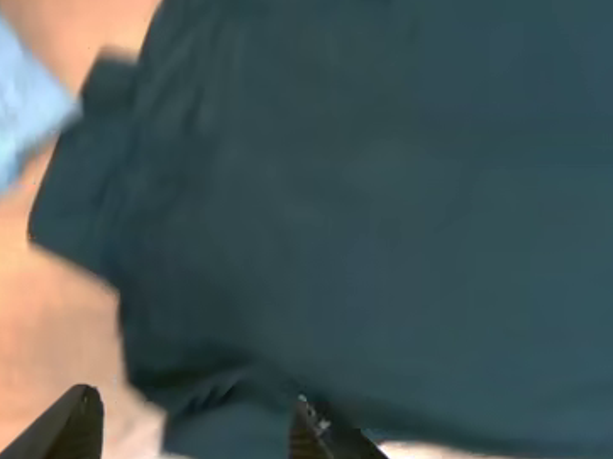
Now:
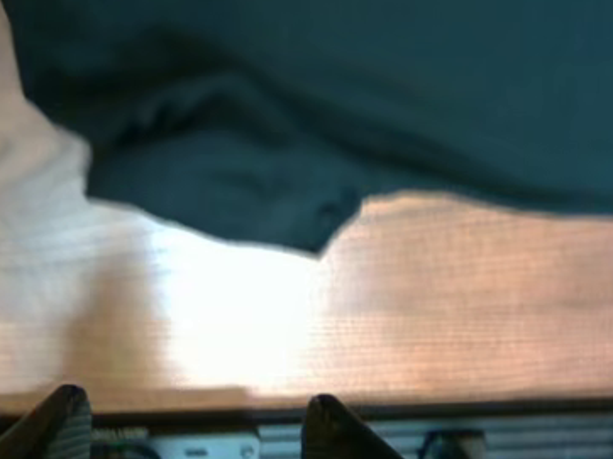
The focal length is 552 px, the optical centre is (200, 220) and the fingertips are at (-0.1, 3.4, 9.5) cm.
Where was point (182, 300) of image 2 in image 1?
out of view
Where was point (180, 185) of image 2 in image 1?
[225, 442]
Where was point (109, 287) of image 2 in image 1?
out of view
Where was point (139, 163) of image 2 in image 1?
[196, 427]
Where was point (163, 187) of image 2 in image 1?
[213, 444]
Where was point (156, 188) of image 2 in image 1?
[207, 445]
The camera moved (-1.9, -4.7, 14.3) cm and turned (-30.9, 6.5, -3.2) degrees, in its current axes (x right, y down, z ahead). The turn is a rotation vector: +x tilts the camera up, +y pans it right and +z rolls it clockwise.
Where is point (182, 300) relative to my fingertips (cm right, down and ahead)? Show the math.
Same point in image 1: out of view, so can't triangulate
Depth ~ 34.9 cm
Right of the camera = (x - centre x) * depth / focal length = (182 - 200) * 34.9 / 552 = -1.1 cm
Down from the camera = (y - centre y) * depth / focal length = (300 - 220) * 34.9 / 552 = 5.1 cm
Offset = (right, down, depth) - fingertips = (-1.1, 5.1, 34.9) - (-0.1, 3.4, 9.5) = (-1.0, 1.7, 25.4) cm
Is that point where the fingertips would close? no
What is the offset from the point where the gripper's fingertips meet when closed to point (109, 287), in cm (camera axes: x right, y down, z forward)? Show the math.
Same point in image 1: out of view, so can't triangulate
Depth ~ 34.0 cm
Right of the camera = (x - centre x) * depth / focal length = (109 - 200) * 34.0 / 552 = -5.6 cm
Down from the camera = (y - centre y) * depth / focal length = (287 - 220) * 34.0 / 552 = 4.1 cm
Offset = (right, down, depth) - fingertips = (-5.6, 4.1, 34.0) - (-0.1, 3.4, 9.5) = (-5.5, 0.7, 24.5) cm
Is that point where the fingertips would close? no
